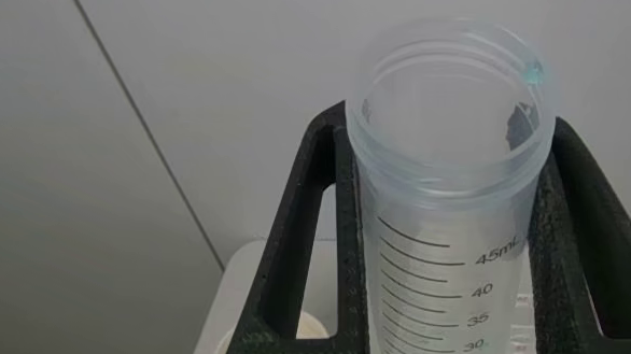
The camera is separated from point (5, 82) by 22 inches.
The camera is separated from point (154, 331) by 34 inches.
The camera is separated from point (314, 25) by 18 inches.
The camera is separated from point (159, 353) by 36 inches.
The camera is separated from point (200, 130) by 22 inches.
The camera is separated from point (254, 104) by 20 inches.
